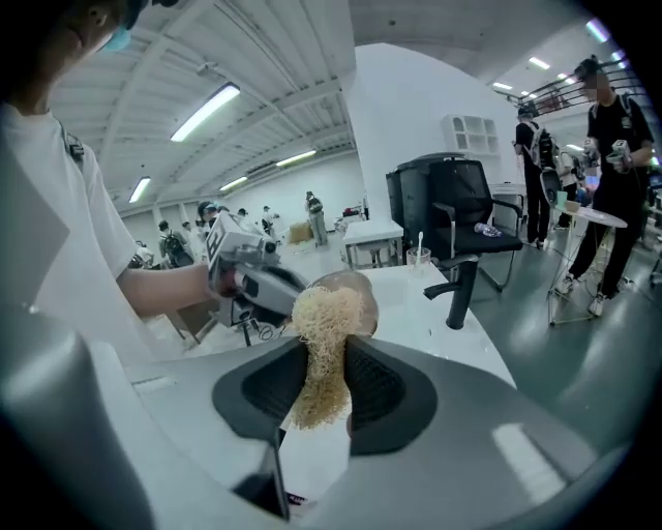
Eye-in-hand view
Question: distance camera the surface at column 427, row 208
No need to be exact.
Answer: I'd say 1.2 metres.

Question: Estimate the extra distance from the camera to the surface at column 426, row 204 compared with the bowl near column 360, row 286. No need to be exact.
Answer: The surface at column 426, row 204 is farther by 1.0 metres.

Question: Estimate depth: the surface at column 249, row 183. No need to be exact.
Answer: The depth is 4.8 metres.

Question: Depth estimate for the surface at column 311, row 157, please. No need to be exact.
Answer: Looks like 4.4 metres.

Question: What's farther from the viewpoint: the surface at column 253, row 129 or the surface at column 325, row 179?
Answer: I think the surface at column 325, row 179.

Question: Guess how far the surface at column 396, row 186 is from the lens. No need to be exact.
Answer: Roughly 1.7 metres.

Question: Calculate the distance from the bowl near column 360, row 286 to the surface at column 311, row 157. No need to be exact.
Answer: approx 5.4 metres

